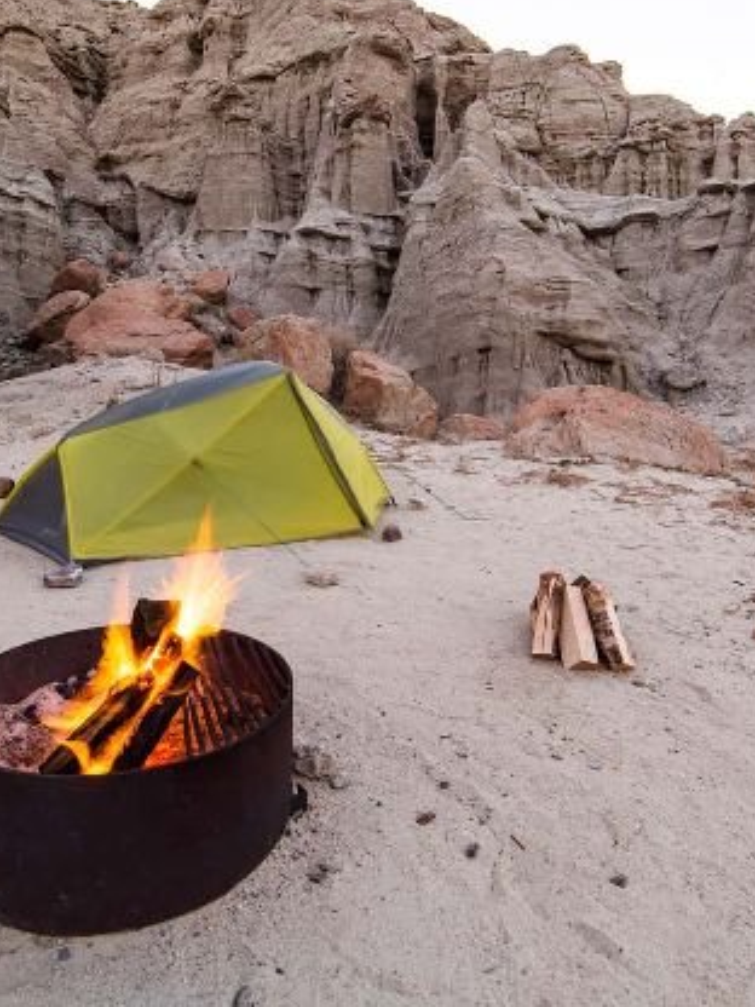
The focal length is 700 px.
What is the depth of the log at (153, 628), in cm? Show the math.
Edges: (145, 597), (145, 651)
Real span ≈ 26.7 cm
Span in the image = 651 - 597 = 54 px
Distance from the camera = focal length × real span / span in the image = 700 × 26.7 / 54 = 346.1 cm
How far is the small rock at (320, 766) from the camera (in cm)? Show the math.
Edges: (293, 764), (345, 778)
Real span ≈ 25.3 cm
Span in the image = √((345 - 293)² + (778 - 764)²) = 54 px
Distance from the camera = focal length × real span / span in the image = 700 × 25.3 / 54 = 328.0 cm
